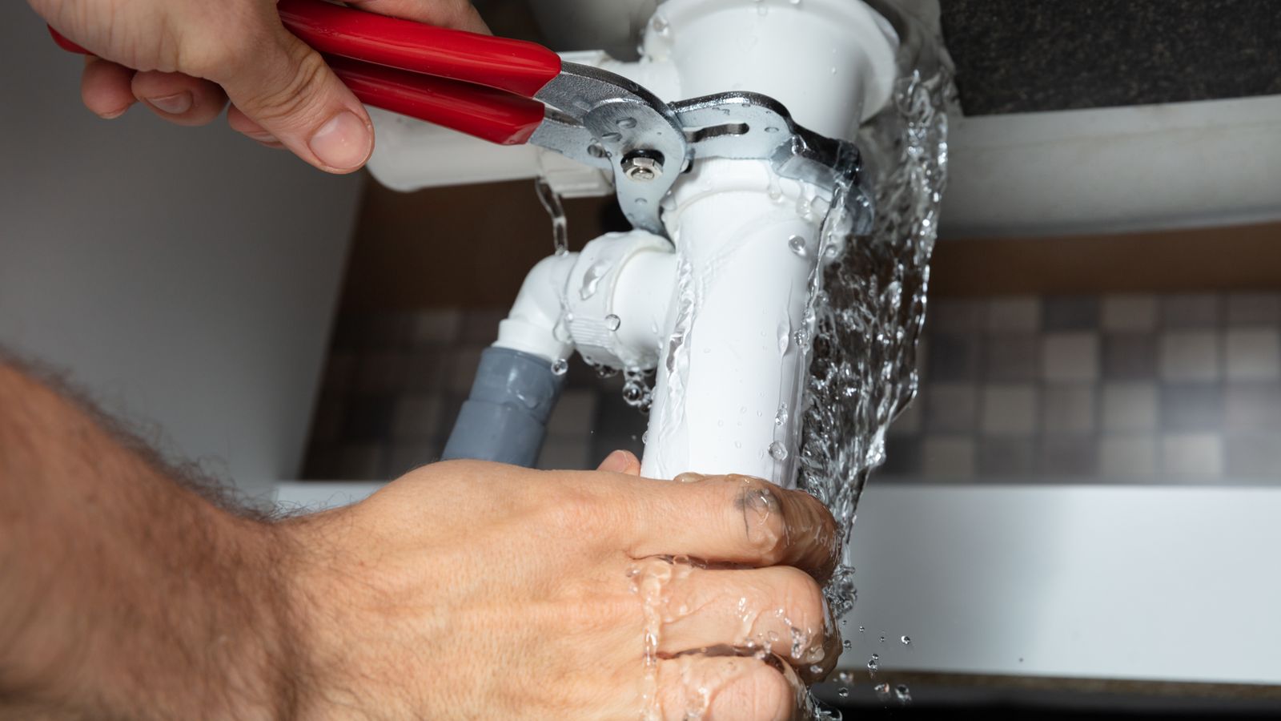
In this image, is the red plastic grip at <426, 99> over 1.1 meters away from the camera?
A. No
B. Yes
A.

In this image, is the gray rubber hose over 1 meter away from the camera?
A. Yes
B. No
B.

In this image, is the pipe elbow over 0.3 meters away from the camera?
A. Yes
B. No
A.

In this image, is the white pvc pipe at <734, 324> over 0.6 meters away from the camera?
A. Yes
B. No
B.

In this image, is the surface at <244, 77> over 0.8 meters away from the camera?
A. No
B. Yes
A.

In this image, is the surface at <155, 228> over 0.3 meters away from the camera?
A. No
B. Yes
B.

